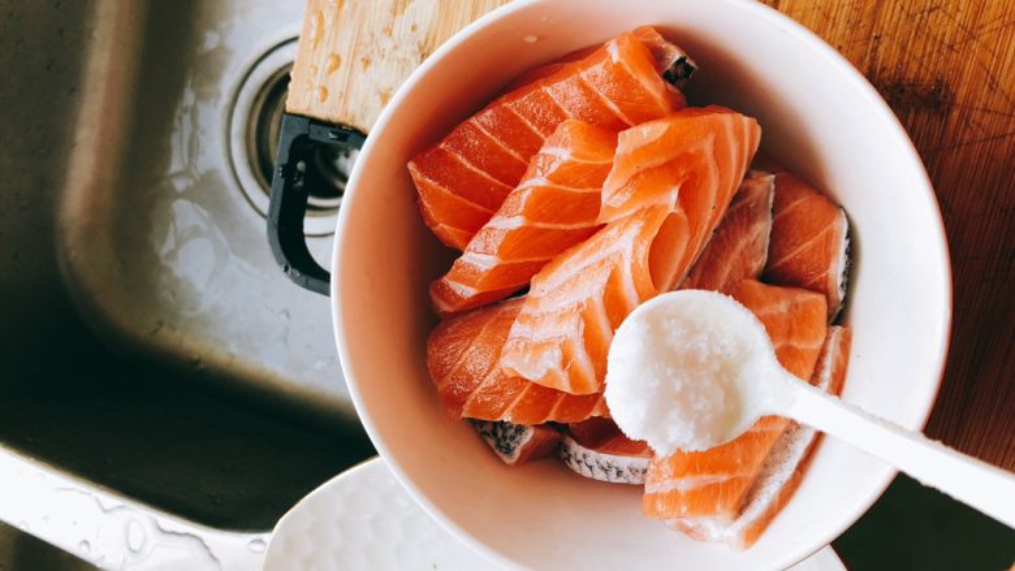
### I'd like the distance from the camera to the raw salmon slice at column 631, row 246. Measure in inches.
Approx. 12.0 in

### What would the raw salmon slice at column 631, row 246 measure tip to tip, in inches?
Approx. 3.7 in

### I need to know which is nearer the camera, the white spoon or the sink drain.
The white spoon

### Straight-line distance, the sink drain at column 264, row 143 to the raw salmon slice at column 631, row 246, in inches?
Approx. 12.3 in

